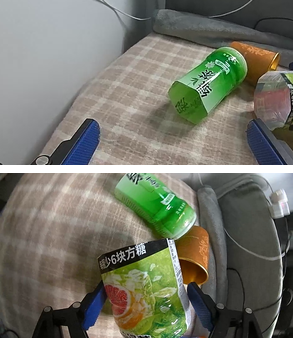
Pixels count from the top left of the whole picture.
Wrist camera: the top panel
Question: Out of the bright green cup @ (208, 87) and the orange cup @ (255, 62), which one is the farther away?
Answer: That's the orange cup.

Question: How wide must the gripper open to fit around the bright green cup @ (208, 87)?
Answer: About 2 inches, judging by the image.

